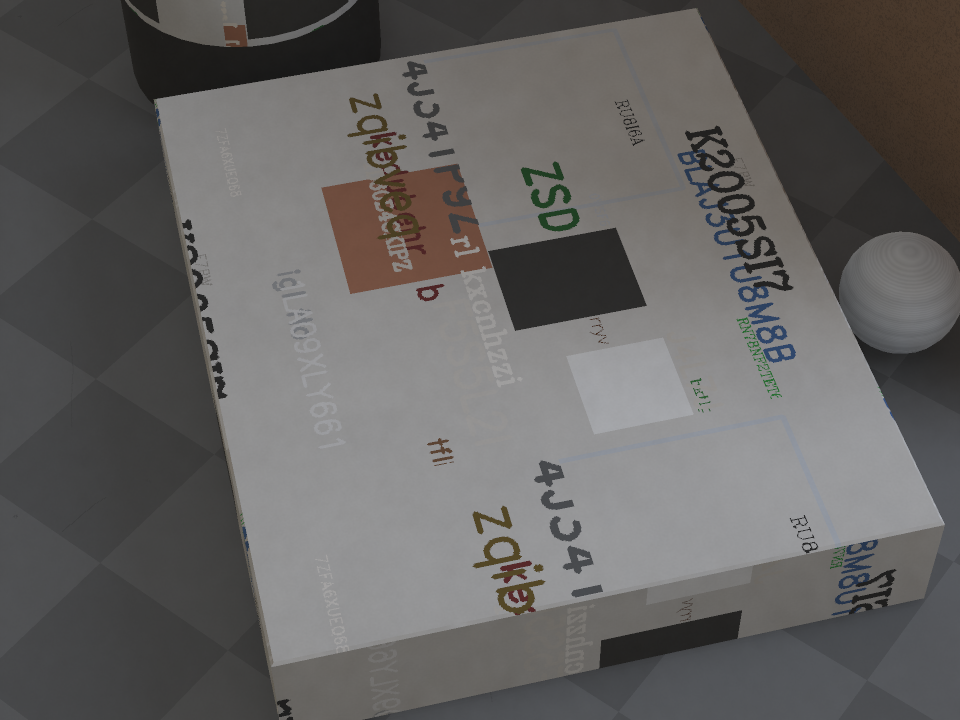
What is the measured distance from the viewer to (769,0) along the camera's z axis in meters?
0.718

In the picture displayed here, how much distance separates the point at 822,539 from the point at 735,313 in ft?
0.268

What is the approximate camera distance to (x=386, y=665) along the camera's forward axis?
0.531 m

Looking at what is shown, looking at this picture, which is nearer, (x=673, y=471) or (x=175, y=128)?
(x=673, y=471)

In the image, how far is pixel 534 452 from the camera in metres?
0.560

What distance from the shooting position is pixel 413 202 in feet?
2.042

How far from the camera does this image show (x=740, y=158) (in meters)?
0.634

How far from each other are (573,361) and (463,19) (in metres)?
0.198

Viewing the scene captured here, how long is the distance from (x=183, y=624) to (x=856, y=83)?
11.45 inches

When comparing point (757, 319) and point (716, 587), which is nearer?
point (716, 587)

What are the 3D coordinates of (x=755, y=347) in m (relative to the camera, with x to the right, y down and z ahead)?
(0.079, -0.004, 0.584)

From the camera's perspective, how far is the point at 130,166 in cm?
68.6

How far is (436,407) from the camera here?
571 mm

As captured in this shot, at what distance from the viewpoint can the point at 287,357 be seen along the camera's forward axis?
0.583 meters

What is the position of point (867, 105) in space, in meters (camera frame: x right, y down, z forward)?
(0.130, -0.085, 0.683)

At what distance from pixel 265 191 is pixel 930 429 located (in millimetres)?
214

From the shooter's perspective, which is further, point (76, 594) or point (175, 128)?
point (175, 128)

